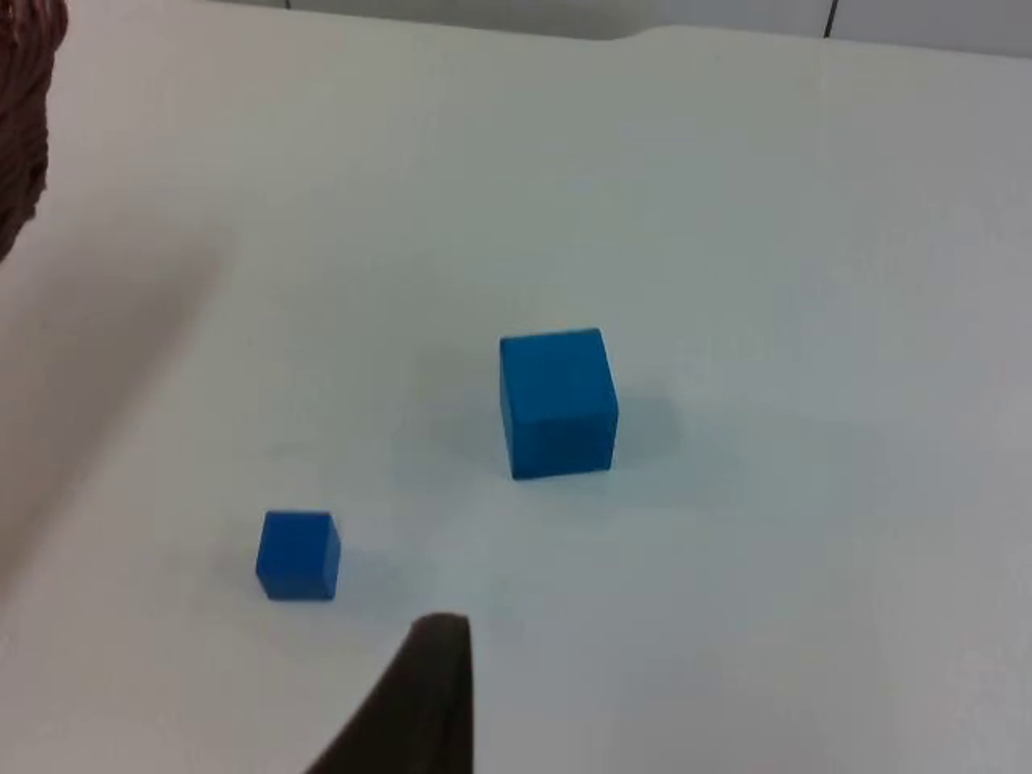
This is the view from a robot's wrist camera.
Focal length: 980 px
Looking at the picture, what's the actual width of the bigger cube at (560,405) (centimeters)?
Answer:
5.4 centimeters
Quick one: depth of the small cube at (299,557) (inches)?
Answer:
16.5 inches
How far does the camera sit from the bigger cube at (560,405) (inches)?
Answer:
17.3 inches
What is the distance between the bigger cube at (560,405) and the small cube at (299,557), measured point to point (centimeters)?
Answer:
13.1 centimeters
